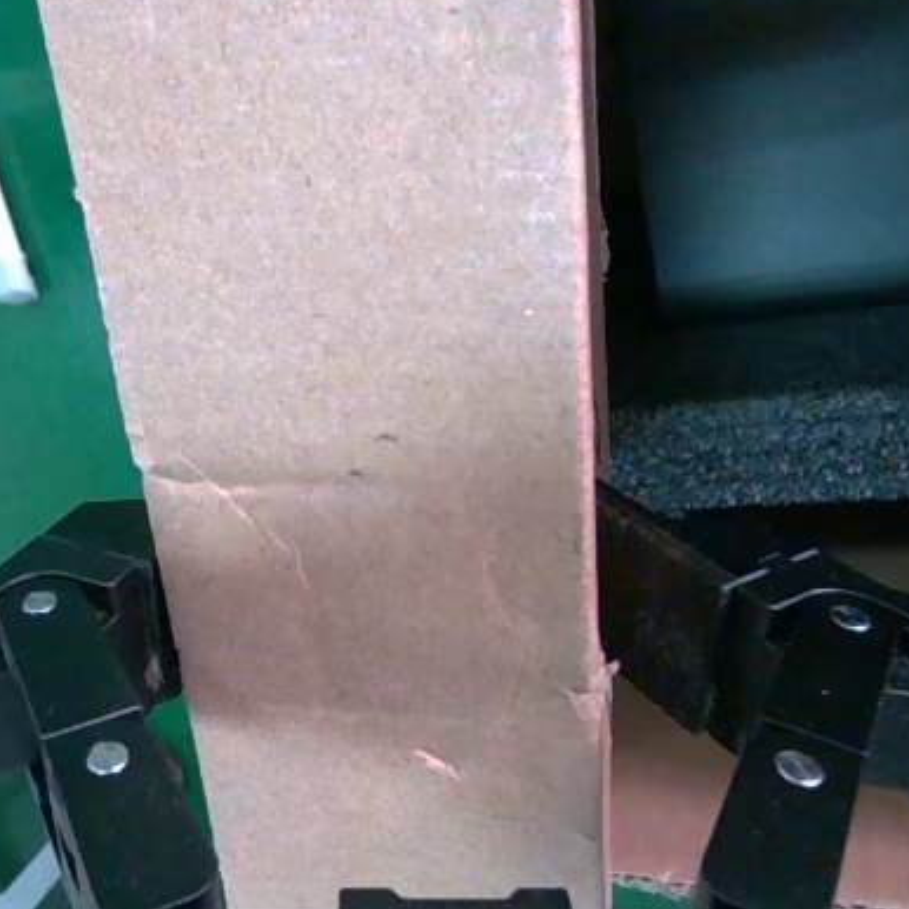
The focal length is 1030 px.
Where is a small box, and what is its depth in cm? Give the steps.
Location: (352, 326)
Edge pixels: (121, 400), (596, 368)
Apparent span = √((596 − 121)² + (400 − 368)²) = 476 px
Actual span ≈ 5.7 cm
Depth = focal length × actual span ÷ apparent span = 1030 × 5.7 ÷ 476 = 12.3 cm
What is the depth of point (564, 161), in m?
0.106
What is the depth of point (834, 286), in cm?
41.6
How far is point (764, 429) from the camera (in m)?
0.350
